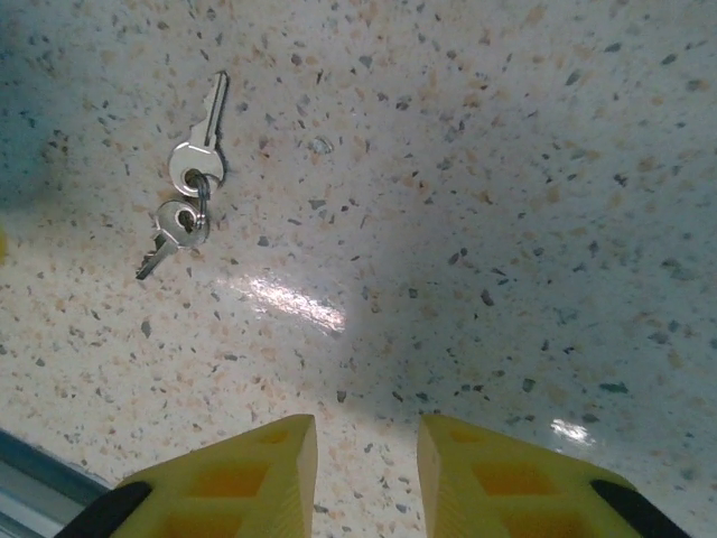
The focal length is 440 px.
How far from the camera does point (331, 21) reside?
0.096m

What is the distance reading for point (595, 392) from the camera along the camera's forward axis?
0.098 metres

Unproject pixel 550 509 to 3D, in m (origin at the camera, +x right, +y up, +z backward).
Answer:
(0.026, -0.033, -0.060)

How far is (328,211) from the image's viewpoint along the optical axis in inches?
4.17

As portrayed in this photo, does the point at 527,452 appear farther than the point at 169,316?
No

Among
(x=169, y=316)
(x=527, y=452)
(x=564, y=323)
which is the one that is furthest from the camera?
(x=169, y=316)

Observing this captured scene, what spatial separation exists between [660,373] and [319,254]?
81mm

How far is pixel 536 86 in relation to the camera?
8.8 cm

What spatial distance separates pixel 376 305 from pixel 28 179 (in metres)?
0.111

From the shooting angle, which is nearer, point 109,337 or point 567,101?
point 567,101

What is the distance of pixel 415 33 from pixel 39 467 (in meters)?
0.190

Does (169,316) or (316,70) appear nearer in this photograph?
(316,70)

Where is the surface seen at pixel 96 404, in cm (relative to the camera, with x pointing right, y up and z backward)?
(-8.6, -4.3, -14.2)

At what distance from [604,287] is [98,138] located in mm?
133

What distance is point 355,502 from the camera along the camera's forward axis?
0.123 m

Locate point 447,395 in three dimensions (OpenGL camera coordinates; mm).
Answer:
(22, -30, -108)

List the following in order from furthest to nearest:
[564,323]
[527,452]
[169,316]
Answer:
[169,316], [564,323], [527,452]

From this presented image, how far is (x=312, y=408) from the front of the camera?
0.120 m

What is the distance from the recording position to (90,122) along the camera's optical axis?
11.9 cm

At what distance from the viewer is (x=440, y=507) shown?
73mm

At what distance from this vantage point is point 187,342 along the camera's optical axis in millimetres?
126

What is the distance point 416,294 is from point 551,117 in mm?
47

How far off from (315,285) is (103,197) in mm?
67
